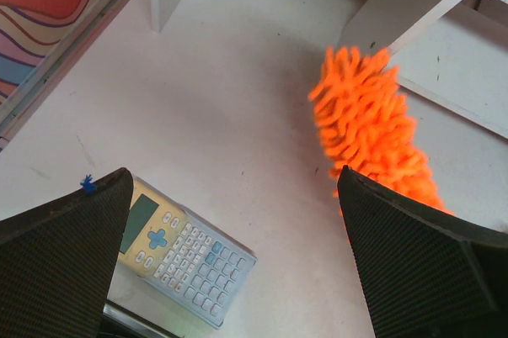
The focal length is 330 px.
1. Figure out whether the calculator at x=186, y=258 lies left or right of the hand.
left
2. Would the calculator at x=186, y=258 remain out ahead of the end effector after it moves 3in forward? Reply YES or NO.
NO
